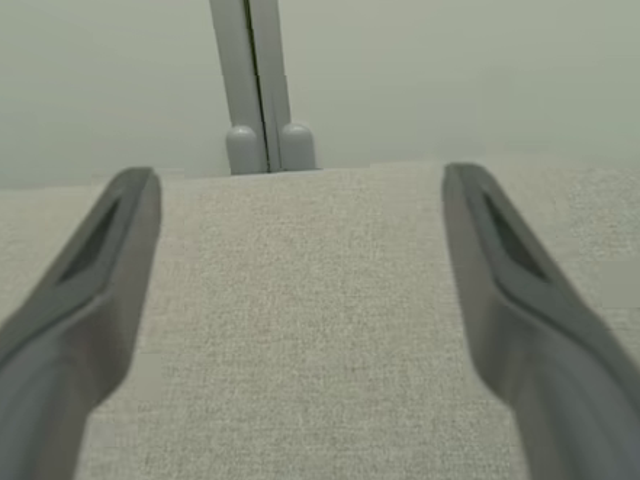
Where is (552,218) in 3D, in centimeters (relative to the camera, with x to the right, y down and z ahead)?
(13.5, -1.4, 42.9)

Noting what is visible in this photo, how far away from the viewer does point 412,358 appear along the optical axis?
0.34 meters

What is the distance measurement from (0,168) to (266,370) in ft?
2.22

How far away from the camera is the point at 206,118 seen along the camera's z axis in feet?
2.76

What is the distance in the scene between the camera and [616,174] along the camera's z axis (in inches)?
18.69

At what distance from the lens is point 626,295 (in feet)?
1.21

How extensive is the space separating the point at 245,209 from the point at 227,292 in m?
0.09

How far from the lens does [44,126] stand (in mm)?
846

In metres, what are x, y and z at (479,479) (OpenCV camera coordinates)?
(0.060, 0.090, 0.294)

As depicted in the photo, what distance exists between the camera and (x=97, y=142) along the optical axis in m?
0.86

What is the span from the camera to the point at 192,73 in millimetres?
806

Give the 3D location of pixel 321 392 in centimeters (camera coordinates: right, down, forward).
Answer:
(0.0, 6.6, 33.0)

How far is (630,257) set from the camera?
0.39m

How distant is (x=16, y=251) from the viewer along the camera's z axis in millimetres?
442

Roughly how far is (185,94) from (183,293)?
0.48m

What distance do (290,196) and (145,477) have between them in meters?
0.22

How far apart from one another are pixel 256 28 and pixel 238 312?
1.578 feet

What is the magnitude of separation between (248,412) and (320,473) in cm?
4.3
